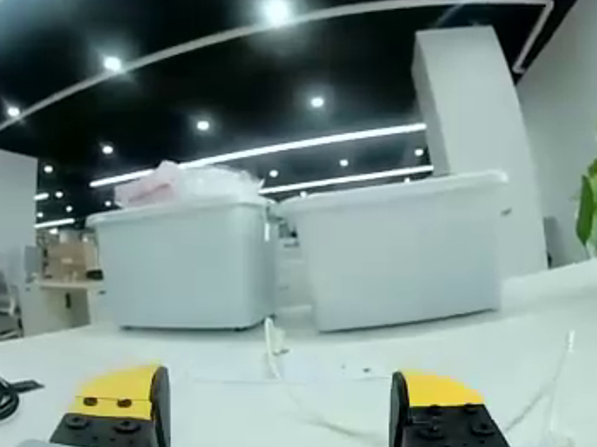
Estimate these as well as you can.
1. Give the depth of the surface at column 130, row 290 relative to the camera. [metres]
Its depth is about 0.75 metres.
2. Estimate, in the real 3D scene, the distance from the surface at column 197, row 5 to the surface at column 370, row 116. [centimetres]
Approximately 295 centimetres.
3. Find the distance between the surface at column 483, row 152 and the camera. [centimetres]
Estimated at 250 centimetres.
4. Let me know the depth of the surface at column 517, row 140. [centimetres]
I'd estimate 245 centimetres.
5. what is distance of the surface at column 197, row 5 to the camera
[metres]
2.51 metres, roughly.
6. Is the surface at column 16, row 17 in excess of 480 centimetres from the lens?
no
